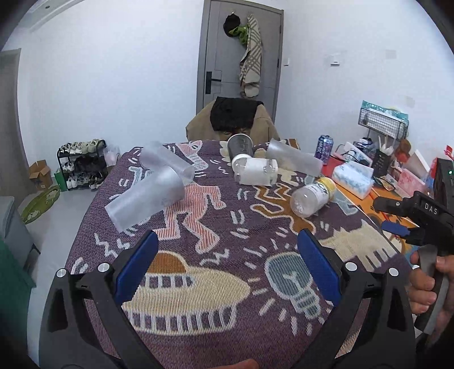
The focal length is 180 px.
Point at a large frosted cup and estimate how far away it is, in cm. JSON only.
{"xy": [146, 203], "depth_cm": 30.1}
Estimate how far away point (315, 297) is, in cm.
19.5
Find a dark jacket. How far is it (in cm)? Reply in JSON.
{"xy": [233, 116], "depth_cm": 105.2}
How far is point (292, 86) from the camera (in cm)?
148.4
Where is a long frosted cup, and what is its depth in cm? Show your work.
Location: (295, 160)
Opposite edges: (289, 170), (298, 149)
Size in the image = √((298 − 289)² + (170 − 149)²) = 23 px
True size ≈ 7.4 cm
Depth = focal length × true size ÷ size in the image = 180 × 7.4 ÷ 23 = 57.9 cm
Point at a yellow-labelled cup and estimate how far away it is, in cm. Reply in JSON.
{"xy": [312, 196], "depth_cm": 33.2}
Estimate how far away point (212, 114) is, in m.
1.081
